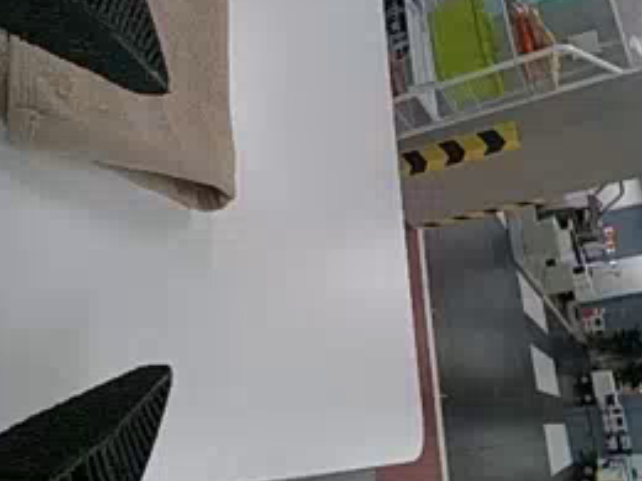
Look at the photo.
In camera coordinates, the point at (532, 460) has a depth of 503.4cm.
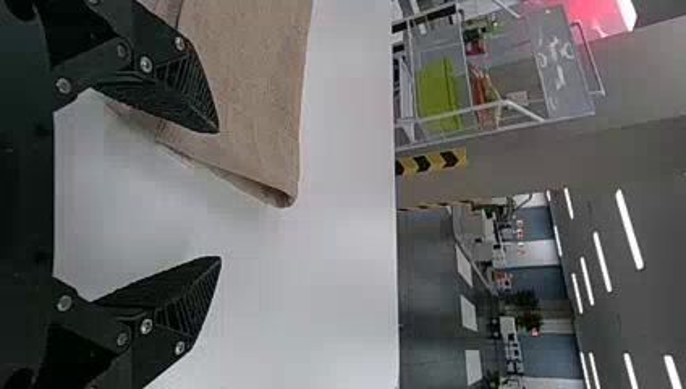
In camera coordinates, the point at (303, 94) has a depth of 43.9cm.
